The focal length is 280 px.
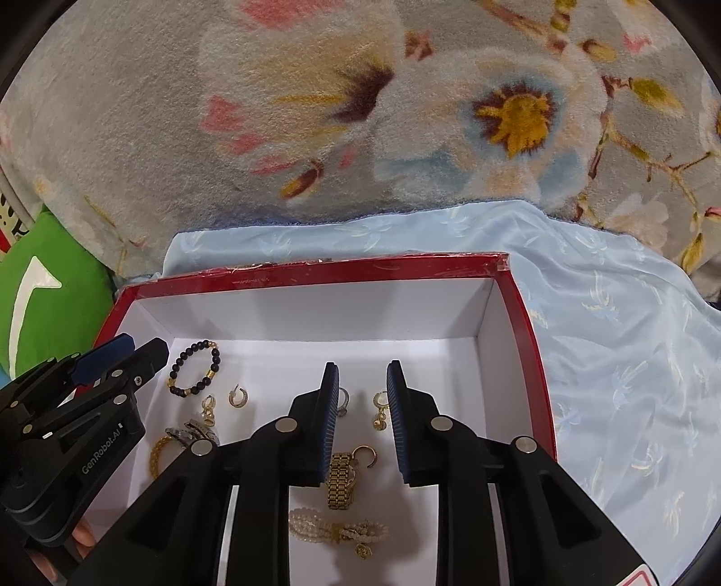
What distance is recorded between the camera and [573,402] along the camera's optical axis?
16.8 centimetres

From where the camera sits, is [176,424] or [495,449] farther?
[176,424]

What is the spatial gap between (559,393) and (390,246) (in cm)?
18.8

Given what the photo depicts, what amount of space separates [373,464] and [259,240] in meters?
0.216

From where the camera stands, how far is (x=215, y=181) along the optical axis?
0.769 feet

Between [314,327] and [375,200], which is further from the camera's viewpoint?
[375,200]

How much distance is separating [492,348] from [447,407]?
0.052 meters

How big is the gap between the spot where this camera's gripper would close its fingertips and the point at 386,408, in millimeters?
72

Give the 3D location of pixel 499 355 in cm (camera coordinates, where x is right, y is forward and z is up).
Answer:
(8.3, 15.2, -3.2)

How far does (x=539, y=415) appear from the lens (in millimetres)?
96

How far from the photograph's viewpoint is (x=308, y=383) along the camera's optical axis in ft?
0.691

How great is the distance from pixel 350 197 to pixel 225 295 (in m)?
0.145

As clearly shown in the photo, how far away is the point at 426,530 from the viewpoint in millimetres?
131

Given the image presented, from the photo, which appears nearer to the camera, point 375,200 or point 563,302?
point 563,302

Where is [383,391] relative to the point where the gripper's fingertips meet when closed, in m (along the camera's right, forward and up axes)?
(0.015, 0.067, -0.028)

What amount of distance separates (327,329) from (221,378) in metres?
0.112

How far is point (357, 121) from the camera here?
18.2cm

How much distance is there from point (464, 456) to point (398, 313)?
135 millimetres

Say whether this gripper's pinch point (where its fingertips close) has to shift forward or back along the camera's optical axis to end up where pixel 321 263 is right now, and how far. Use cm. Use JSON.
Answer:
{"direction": "forward", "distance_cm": 3.3}

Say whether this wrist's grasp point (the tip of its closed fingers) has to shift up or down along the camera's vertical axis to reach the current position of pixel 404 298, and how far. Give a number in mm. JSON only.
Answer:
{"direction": "up", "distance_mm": 40}

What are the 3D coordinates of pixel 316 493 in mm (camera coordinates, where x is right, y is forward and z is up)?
(-31, 157, -130)

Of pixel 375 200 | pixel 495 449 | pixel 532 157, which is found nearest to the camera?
pixel 495 449

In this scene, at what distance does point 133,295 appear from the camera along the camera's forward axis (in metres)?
0.208

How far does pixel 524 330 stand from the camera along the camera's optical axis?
119mm

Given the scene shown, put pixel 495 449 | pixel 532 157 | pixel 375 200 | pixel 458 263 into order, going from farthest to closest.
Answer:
pixel 375 200 → pixel 532 157 → pixel 458 263 → pixel 495 449

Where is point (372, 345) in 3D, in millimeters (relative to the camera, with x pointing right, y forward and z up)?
(8, 221, -34)

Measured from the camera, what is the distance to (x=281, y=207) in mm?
265
